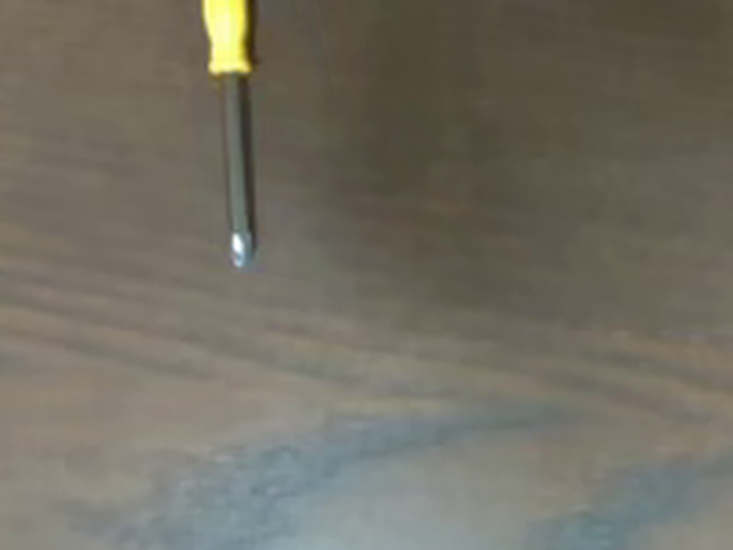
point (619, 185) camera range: 30.7 centimetres
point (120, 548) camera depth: 31.0 centimetres
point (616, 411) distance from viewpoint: 30.2 centimetres
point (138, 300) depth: 31.5 centimetres
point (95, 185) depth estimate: 31.9 centimetres
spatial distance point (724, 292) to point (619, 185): 4.0 centimetres
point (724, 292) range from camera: 30.2 centimetres
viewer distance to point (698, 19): 30.9 centimetres
